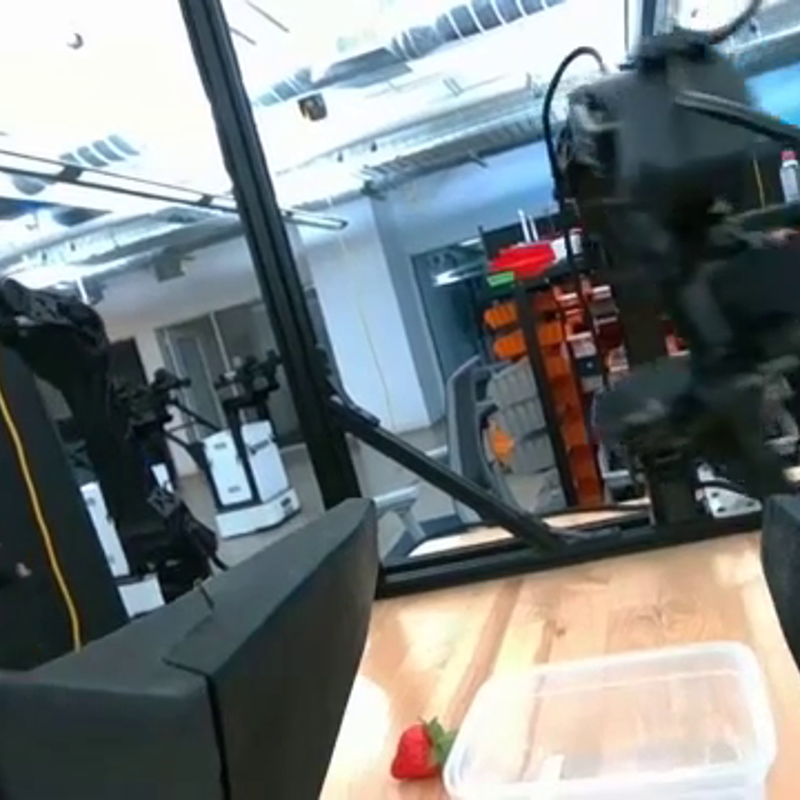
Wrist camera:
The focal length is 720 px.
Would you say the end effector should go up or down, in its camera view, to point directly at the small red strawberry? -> down
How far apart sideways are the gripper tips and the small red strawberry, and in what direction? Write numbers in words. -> six centimetres to the left
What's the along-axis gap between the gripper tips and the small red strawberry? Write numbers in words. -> twenty-six centimetres
